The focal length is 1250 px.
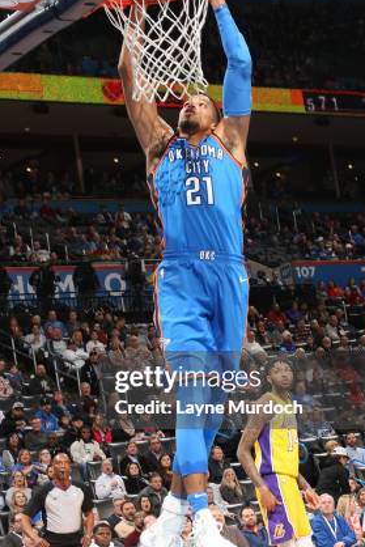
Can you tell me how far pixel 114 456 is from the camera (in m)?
15.5

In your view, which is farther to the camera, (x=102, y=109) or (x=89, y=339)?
(x=102, y=109)

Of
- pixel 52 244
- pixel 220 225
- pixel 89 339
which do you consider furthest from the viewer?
pixel 52 244

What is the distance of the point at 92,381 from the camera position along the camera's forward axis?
18.6 metres

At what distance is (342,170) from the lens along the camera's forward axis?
3689cm

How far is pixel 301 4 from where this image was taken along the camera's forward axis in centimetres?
3759

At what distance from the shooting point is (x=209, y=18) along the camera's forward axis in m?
32.9

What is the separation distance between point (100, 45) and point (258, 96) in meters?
4.46

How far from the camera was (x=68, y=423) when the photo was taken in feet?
52.8

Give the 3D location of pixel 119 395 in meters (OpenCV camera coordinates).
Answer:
(-0.89, 1.74, 17.75)

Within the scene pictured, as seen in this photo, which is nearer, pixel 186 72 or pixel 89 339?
pixel 186 72

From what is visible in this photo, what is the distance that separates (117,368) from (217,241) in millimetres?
12768

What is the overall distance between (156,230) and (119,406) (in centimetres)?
1123

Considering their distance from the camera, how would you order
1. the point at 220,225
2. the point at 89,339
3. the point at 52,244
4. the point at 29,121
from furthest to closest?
the point at 29,121 → the point at 52,244 → the point at 89,339 → the point at 220,225

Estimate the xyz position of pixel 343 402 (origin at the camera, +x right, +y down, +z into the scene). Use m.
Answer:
(2.51, 2.01, 19.51)

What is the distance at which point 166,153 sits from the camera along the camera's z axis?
6211 mm

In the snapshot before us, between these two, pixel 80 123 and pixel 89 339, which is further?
pixel 80 123

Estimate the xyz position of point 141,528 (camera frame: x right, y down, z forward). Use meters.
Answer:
(-0.43, 2.67, 13.11)

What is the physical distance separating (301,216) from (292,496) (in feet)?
72.1

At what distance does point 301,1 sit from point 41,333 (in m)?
21.1

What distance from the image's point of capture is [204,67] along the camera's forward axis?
1201 inches

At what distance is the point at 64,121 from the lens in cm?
3080
